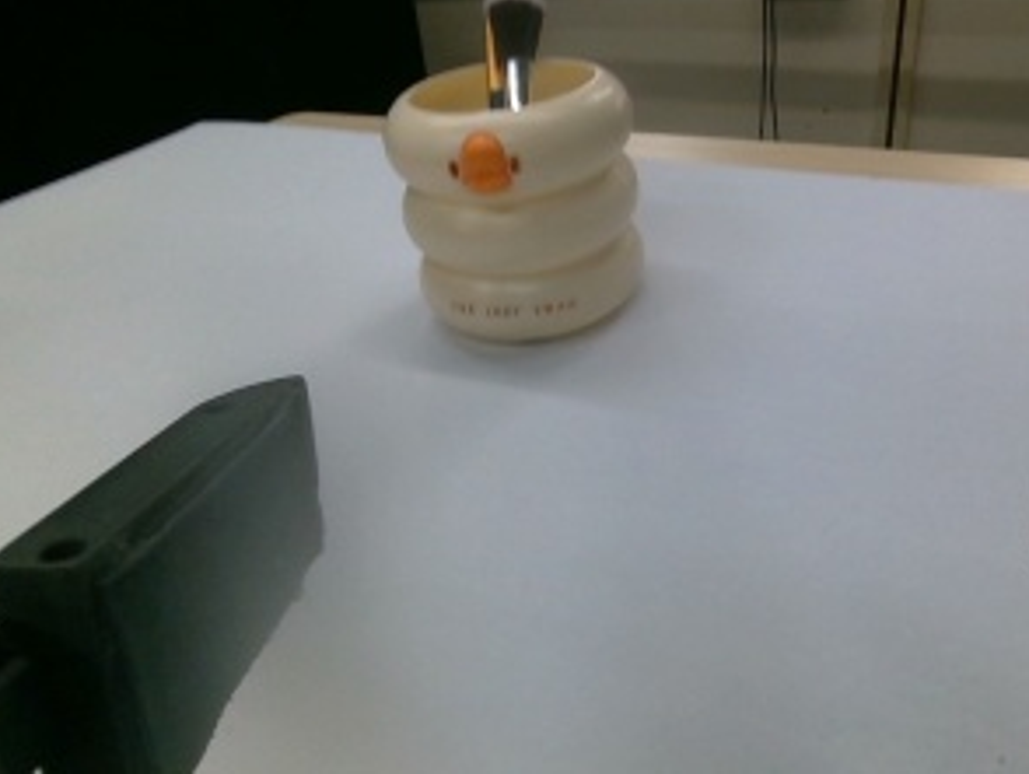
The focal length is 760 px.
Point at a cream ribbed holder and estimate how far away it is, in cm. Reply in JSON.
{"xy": [523, 180], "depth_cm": 28.1}
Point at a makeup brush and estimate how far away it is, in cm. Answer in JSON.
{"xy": [512, 5], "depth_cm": 32.5}
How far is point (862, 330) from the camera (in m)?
0.32
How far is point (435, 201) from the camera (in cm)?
30.0
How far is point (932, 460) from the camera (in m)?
0.25
